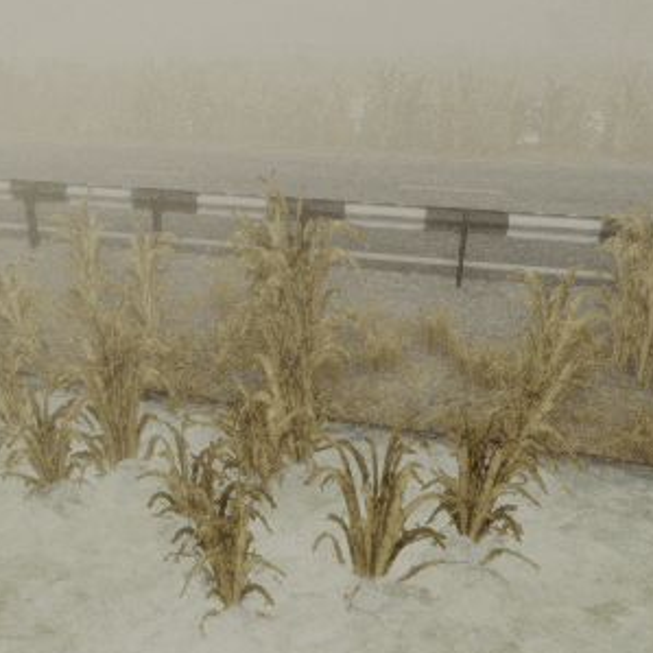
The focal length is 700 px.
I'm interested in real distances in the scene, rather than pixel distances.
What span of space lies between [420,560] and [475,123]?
1397cm

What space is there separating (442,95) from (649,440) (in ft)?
44.7

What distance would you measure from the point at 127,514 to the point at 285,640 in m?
1.85

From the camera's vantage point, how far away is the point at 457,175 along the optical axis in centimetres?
1366

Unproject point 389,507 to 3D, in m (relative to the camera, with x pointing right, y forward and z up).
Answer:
(0.39, 4.64, -1.18)

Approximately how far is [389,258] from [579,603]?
5122 mm

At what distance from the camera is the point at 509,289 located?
346 inches

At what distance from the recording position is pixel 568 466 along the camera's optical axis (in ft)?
19.5

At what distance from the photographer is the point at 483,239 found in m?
10.0

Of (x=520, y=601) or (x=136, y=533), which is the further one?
(x=136, y=533)

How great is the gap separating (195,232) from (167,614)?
20.9ft

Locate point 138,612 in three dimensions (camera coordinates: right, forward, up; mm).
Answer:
(-1367, 4934, -2054)

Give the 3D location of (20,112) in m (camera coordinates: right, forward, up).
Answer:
(-9.28, 20.22, 6.46)

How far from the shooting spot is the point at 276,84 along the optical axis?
28.2 meters

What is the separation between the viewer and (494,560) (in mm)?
5611

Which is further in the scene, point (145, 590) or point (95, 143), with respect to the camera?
point (95, 143)

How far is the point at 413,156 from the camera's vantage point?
55.8 ft

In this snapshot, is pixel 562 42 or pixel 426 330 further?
pixel 562 42

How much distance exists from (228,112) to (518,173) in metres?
9.66

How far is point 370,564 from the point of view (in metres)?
4.60

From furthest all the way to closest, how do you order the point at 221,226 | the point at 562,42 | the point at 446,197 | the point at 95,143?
the point at 562,42, the point at 95,143, the point at 446,197, the point at 221,226

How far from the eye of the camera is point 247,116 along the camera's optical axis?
20405 millimetres

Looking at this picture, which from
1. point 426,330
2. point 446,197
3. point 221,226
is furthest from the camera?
point 446,197
